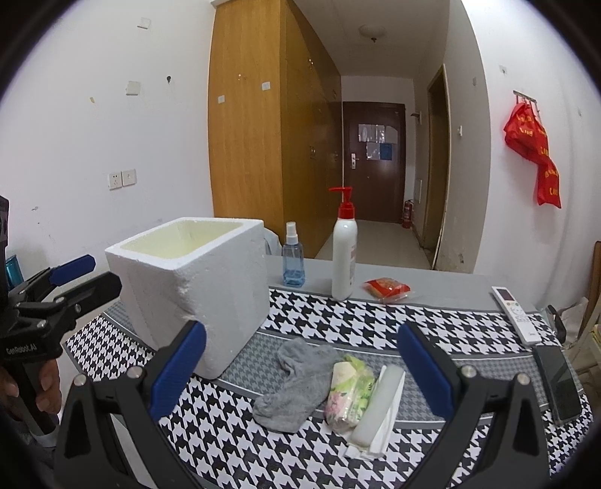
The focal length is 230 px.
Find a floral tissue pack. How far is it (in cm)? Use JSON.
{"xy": [349, 391], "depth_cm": 20.3}
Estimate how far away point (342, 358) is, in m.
0.283
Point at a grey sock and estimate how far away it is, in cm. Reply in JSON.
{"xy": [296, 383], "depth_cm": 23.7}
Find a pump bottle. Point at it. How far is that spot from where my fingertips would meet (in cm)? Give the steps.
Where the fingertips would meet: at (302, 319), depth: about 12.9 cm
Pump bottle: at (344, 256), depth: about 38.0 cm
Forward = object depth - fingertip depth = 38.0 - 12.9 = 25.1 cm
Right of the fingertips: about 7.1 cm
Down from the fingertips: about -3.6 cm
Distance = sqrt(forward^2 + right^2 + down^2) = sqrt(25.1^2 + 7.1^2 + (-3.6)^2) = 26.3 cm
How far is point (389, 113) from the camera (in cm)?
299.3
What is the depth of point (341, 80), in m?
2.989
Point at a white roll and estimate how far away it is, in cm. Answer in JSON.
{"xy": [379, 406], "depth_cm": 19.2}
